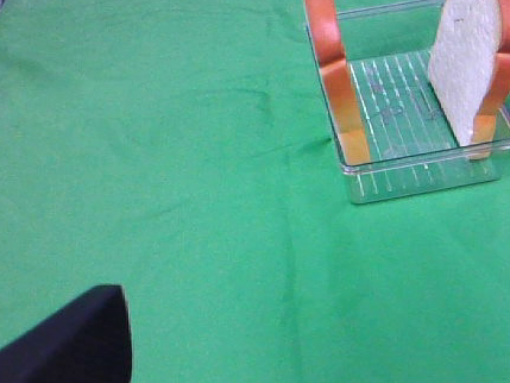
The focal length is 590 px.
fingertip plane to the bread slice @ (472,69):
33.2 cm.
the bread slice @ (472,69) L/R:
Right.
